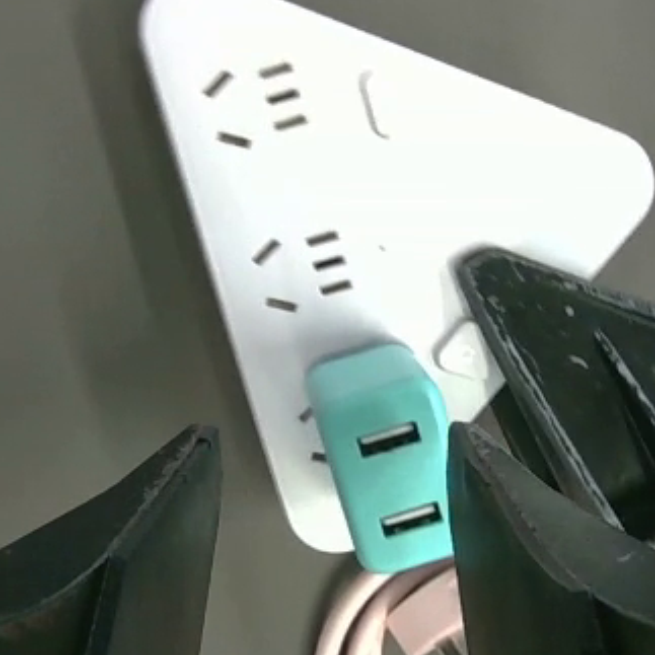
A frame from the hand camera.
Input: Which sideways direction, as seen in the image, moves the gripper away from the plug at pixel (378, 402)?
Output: Left
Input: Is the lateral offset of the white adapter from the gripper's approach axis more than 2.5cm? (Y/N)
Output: N
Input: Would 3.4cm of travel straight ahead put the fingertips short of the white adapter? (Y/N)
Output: Y
